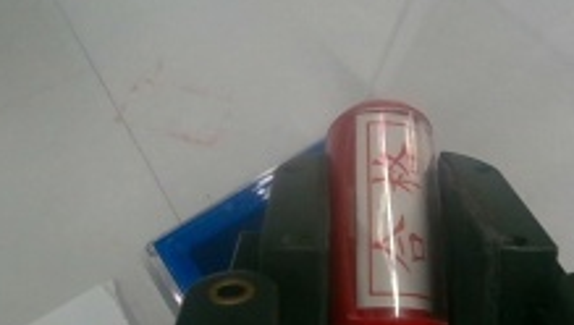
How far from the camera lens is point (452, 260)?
0.086 m

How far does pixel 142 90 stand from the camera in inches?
9.41

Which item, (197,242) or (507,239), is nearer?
(507,239)

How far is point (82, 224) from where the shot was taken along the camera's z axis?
0.207 m

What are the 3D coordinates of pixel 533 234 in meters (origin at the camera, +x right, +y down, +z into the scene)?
(0.033, 0.010, 0.073)

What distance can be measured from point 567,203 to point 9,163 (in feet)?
0.679

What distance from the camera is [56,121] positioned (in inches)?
9.19

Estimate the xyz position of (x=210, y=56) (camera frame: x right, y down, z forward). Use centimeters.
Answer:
(-3.2, -4.5, 24.6)

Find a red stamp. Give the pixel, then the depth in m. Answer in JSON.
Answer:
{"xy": [381, 231], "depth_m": 0.090}

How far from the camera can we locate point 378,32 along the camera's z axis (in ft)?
0.811

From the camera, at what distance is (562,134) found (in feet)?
0.690

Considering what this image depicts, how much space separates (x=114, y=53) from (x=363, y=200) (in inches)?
7.41

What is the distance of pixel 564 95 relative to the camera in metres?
0.220

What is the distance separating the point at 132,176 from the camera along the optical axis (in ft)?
0.711

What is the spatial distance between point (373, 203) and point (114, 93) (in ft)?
0.568

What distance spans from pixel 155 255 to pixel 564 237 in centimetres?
13.6

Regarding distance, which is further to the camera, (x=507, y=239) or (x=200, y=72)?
(x=200, y=72)

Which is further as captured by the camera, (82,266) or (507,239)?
(82,266)
